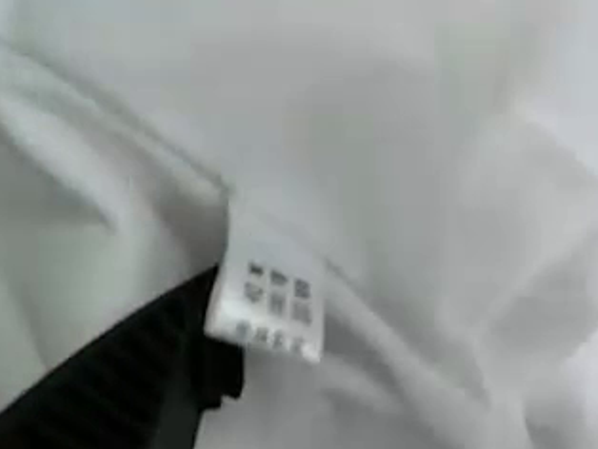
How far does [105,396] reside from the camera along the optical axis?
10.7cm

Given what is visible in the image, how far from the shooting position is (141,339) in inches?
4.67

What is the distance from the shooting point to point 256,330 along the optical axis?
127 millimetres

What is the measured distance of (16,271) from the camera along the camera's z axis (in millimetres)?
155

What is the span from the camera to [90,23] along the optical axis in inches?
5.76

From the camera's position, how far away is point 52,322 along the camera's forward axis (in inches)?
6.11

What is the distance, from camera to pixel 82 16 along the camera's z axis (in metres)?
0.146

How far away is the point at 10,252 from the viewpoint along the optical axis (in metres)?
0.155

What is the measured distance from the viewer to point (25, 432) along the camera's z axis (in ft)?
0.327
